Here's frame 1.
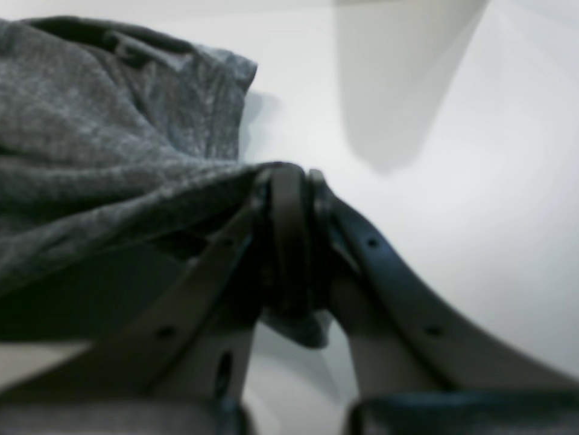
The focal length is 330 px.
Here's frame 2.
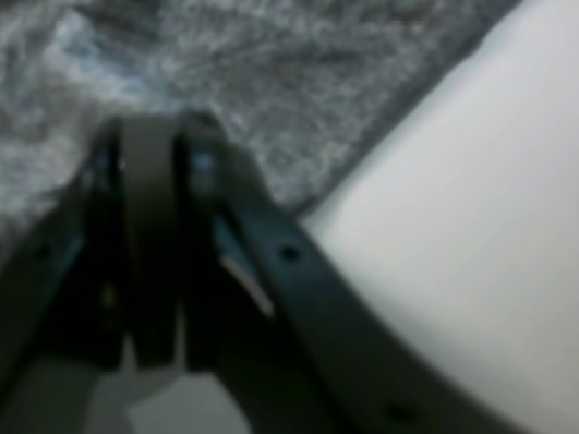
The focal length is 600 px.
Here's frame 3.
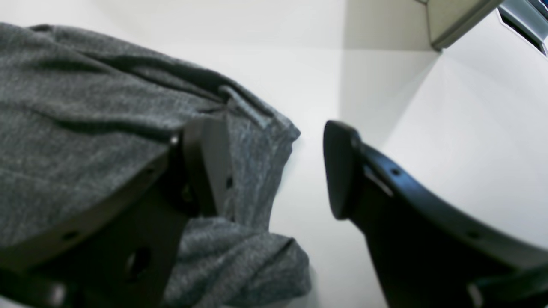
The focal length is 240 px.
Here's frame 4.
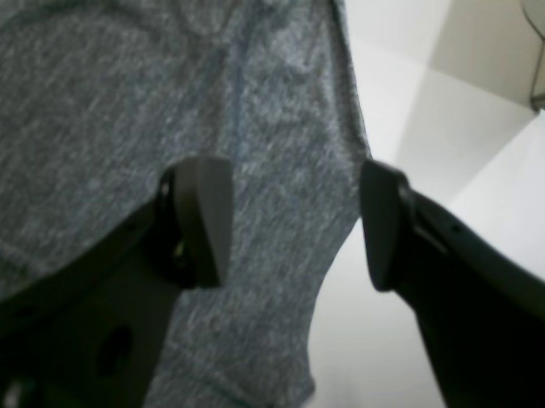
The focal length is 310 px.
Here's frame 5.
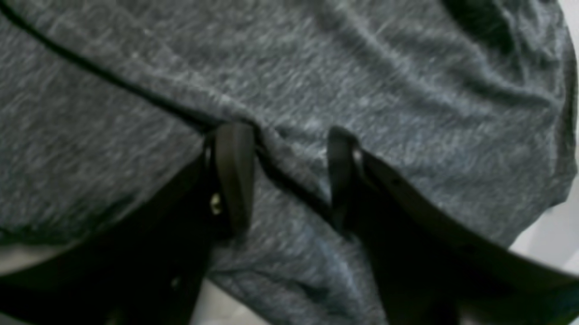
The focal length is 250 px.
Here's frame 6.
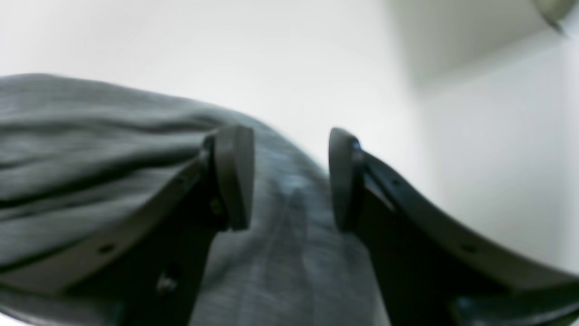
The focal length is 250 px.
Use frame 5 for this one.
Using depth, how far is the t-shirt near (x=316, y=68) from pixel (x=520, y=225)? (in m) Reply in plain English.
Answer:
Measured point to point, the t-shirt near (x=316, y=68) and pixel (x=520, y=225) are 0.196m apart.
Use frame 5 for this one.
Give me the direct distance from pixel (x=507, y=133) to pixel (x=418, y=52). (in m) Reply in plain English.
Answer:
distance from pixel (x=507, y=133) to pixel (x=418, y=52) is roughly 0.093m
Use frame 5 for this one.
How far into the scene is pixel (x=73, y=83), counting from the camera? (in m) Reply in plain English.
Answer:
The camera depth at pixel (x=73, y=83) is 0.087m.
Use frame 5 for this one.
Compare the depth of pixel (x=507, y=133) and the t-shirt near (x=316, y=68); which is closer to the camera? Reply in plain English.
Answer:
From the camera's viewpoint, the closer of pixel (x=507, y=133) and the t-shirt near (x=316, y=68) is the t-shirt near (x=316, y=68).
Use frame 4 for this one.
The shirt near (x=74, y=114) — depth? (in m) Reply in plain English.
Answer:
The camera depth at the shirt near (x=74, y=114) is 0.171m.
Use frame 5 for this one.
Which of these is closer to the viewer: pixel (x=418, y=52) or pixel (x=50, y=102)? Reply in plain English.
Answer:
Comparing pixel (x=418, y=52) and pixel (x=50, y=102), the smaller distance from the camera belongs to pixel (x=50, y=102).
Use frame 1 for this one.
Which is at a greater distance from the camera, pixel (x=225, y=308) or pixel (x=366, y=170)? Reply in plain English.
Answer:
Of the pair pixel (x=225, y=308) and pixel (x=366, y=170), the one farther out is pixel (x=366, y=170).
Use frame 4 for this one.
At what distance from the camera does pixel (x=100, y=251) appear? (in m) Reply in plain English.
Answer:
Pixel (x=100, y=251) sits 0.074m from the camera.
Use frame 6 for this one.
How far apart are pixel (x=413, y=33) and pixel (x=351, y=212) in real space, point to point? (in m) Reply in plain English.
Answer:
Pixel (x=413, y=33) and pixel (x=351, y=212) are 0.186m apart.
